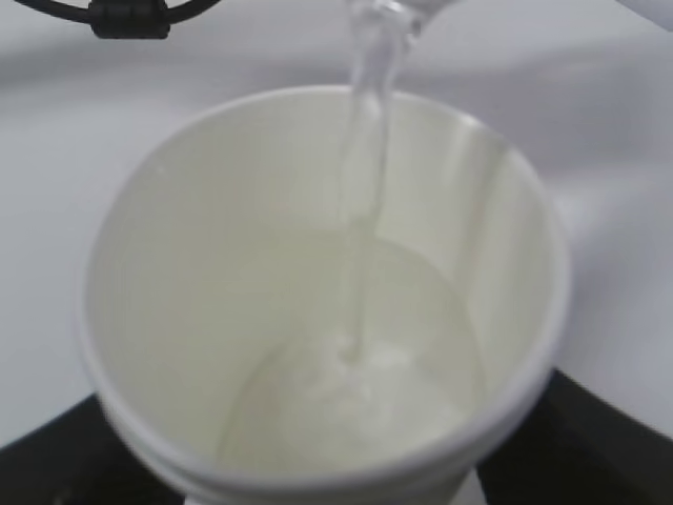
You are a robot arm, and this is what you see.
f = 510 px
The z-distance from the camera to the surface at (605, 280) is 21 cm.
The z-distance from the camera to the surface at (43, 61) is 37 cm.
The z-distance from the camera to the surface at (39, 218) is 25 cm.
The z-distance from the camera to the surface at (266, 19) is 40 cm.
